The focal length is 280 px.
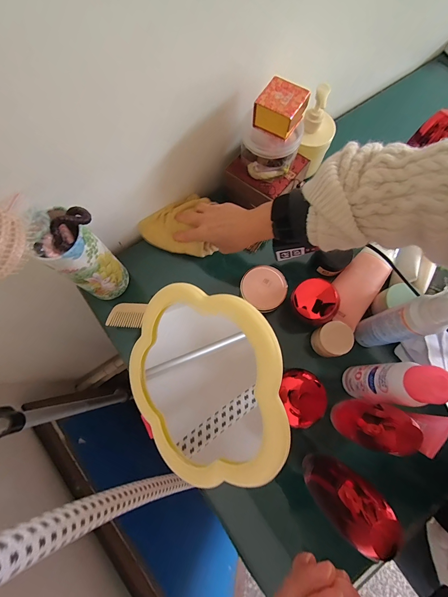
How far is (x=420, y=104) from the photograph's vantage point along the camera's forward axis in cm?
68.3

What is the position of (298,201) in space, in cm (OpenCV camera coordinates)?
(8.7, -11.2, 32.4)

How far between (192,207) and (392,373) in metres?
0.372

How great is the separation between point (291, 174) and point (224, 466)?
16.11 inches

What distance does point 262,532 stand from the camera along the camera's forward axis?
1.300 feet

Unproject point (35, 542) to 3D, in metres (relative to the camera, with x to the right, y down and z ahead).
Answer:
(-0.103, 0.133, 0.153)

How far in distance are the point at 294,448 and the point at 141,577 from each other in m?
0.458

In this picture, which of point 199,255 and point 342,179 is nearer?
point 342,179

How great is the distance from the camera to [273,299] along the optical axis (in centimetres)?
43.6

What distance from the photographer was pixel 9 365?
682mm

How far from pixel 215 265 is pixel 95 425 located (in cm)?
56.9

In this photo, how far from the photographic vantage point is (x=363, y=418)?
32.4 centimetres

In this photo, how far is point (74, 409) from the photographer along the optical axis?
0.431 metres

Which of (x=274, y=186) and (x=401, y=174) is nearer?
(x=401, y=174)

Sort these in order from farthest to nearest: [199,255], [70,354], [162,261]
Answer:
1. [70,354]
2. [162,261]
3. [199,255]

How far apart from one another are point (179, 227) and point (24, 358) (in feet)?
1.872

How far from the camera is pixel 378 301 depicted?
1.442 feet

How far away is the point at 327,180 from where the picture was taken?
0.936 ft

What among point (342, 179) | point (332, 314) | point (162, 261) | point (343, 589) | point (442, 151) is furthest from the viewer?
point (162, 261)

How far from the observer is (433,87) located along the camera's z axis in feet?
2.075

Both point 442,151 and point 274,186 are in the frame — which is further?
point 274,186

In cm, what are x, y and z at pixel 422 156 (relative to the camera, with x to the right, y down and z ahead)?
(17.7, -12.7, 25.1)

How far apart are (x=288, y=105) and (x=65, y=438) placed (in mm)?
816
